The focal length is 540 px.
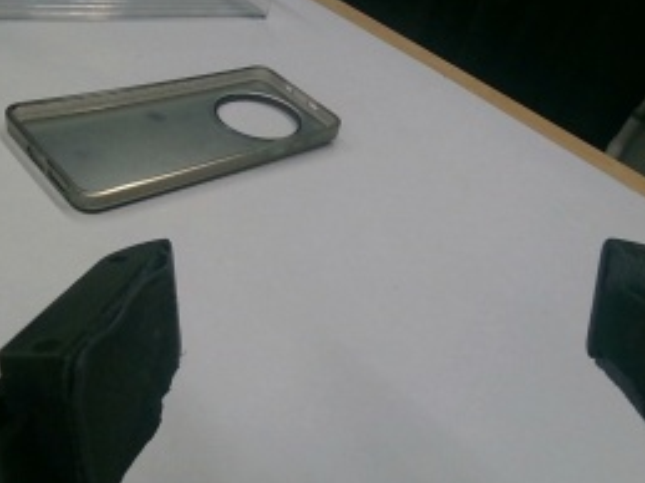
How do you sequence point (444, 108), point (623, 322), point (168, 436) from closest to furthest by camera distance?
point (623, 322) < point (168, 436) < point (444, 108)

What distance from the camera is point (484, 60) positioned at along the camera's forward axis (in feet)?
5.11

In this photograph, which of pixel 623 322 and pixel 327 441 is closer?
pixel 623 322

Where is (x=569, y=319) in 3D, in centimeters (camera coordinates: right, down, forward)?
(12.2, 3.9, 26.6)

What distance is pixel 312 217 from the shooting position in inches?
10.72

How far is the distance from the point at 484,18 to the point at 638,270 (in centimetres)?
158.9

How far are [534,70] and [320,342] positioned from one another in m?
1.57

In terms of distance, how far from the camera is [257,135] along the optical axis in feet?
1.04

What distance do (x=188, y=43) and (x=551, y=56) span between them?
1.41 metres

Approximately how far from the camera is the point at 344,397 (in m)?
0.20

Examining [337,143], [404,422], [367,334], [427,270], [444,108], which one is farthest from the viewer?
[444,108]

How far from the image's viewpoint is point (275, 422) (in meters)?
0.18

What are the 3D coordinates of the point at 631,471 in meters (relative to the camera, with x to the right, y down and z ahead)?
(0.119, 0.089, 0.206)

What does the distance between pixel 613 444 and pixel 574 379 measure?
0.100ft

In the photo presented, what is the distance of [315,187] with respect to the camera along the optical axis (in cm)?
29.3

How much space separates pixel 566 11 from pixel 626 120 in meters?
0.36

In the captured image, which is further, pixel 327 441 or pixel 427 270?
pixel 427 270

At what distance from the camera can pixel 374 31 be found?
0.59m

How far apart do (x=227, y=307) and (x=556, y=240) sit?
0.680 ft

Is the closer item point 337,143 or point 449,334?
point 449,334

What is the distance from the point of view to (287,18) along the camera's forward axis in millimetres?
481

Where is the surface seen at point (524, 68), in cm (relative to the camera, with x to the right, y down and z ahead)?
(59.1, -50.7, 156.0)

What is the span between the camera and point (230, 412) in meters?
0.18
